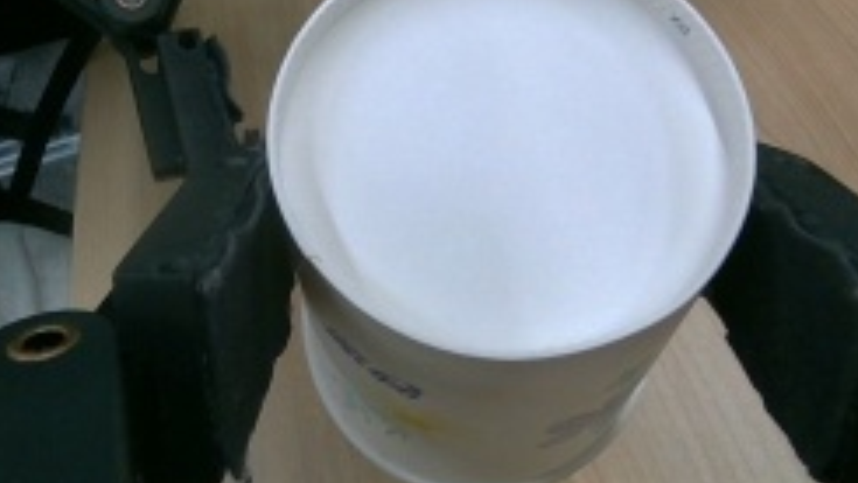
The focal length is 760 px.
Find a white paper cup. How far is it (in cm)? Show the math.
Location: (513, 145)
Edge pixels: (282, 75), (677, 321)
Span in pixels = √((677 - 282)² + (321 - 75)²) = 465 px
True span ≈ 5.2 cm
Depth = focal length × true span / span in pixels = 760 × 5.2 / 465 = 8.5 cm
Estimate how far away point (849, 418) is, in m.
0.072
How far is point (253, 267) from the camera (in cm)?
7.9
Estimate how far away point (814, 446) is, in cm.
7.7
